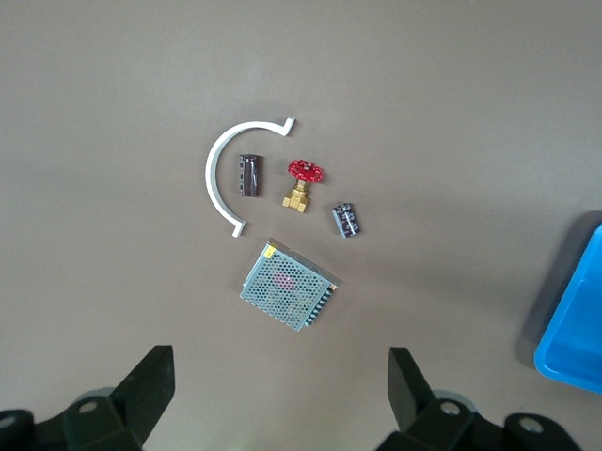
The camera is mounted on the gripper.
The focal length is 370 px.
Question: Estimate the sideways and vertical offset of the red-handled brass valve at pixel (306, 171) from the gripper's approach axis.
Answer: Aligning the claw with the red-handled brass valve at pixel (306, 171) in the tool frame takes 0.5 in to the right and 4.4 in up.

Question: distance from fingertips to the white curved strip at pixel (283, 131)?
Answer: Distance from the claw tips to the white curved strip at pixel (283, 131) is estimated at 16.3 in.

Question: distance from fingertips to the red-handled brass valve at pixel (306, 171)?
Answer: Distance from the claw tips to the red-handled brass valve at pixel (306, 171) is estimated at 15.1 in.

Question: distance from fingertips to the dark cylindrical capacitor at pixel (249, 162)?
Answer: Distance from the claw tips to the dark cylindrical capacitor at pixel (249, 162) is estimated at 16.3 in.

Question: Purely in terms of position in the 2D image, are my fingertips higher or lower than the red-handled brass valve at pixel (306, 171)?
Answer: The fingertips are lower in the 2D image.

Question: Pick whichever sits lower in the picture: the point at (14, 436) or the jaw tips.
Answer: In the picture, the point at (14, 436) appears lower than the jaw tips.

